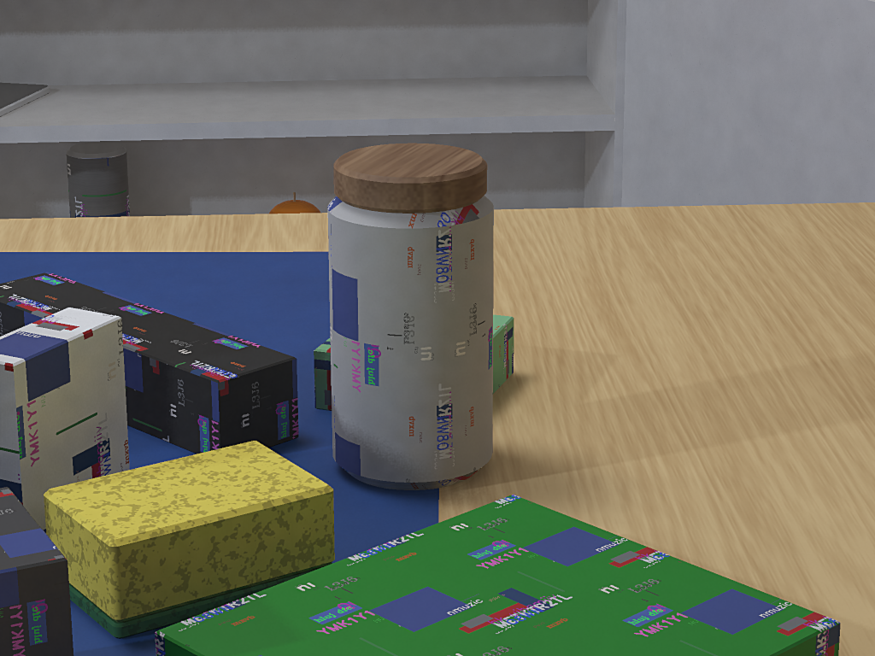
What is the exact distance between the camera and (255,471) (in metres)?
0.807

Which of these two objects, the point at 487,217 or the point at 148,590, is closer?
the point at 148,590

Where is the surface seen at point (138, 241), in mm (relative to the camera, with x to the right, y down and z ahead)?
(-179, -52, 1257)

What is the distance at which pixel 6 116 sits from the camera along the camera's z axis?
2231 millimetres

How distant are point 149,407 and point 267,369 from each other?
6.2cm

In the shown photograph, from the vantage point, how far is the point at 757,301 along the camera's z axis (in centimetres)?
113.8

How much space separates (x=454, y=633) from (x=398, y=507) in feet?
0.557

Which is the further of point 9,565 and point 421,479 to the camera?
point 421,479

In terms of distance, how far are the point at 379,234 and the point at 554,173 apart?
5.341 feet

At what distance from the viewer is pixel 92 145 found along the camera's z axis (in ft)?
7.681

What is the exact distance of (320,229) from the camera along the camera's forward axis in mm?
1281

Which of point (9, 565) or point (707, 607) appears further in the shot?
point (707, 607)

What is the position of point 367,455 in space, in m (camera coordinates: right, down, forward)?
(-0.030, 0.054, 0.883)

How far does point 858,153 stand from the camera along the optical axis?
190.0 cm

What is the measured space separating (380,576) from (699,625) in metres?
0.115

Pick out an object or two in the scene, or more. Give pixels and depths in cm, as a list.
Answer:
- jar [411, 315]: 85.8 cm

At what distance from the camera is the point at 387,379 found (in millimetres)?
868

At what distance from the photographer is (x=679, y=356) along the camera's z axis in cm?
105.3
